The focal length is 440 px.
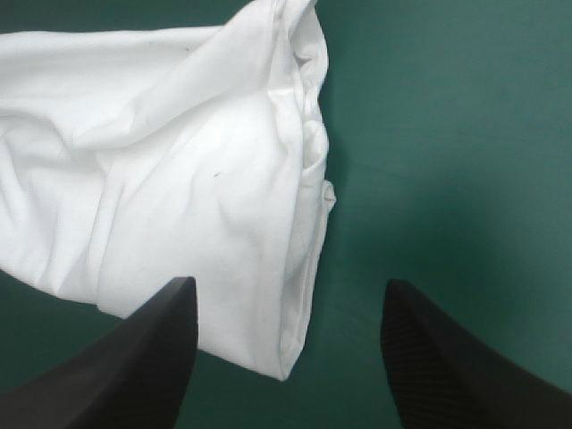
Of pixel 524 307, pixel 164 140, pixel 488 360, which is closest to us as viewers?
pixel 488 360

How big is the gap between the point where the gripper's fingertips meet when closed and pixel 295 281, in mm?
83

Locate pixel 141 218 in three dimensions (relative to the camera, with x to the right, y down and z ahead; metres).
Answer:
(-0.067, 0.011, 0.206)

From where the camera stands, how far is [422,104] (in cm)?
19.9

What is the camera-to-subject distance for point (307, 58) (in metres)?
0.211

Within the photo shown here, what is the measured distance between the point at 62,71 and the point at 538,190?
0.243 meters

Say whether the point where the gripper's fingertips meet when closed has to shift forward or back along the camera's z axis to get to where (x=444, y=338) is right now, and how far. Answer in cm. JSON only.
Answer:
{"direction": "back", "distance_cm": 3.4}

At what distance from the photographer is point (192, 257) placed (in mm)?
194

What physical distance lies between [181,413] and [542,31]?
0.822 ft

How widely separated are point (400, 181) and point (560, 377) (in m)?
0.100

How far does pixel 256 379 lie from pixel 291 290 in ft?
0.181

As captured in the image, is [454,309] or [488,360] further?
[454,309]

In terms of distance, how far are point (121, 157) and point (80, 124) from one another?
0.082 ft

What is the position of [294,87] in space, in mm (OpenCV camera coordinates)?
(4, -49, 204)

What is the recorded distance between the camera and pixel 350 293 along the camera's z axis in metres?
0.208

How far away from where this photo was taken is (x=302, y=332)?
0.213 meters

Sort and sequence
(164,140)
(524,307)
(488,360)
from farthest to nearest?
1. (164,140)
2. (524,307)
3. (488,360)

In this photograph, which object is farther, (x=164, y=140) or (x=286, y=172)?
(x=164, y=140)

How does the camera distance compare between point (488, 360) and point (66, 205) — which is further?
point (66, 205)

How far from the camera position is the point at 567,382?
0.176 m

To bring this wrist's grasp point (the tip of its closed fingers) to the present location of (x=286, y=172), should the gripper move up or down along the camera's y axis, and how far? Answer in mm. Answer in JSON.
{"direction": "up", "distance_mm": 41}

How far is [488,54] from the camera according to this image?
190 mm

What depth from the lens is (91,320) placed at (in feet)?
0.853

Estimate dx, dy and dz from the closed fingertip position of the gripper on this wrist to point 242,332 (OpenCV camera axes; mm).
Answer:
(-20, 29, 73)

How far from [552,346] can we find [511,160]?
0.076 meters

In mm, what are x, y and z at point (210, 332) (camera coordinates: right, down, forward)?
(-33, 62, 199)

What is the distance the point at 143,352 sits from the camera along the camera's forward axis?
0.082 metres
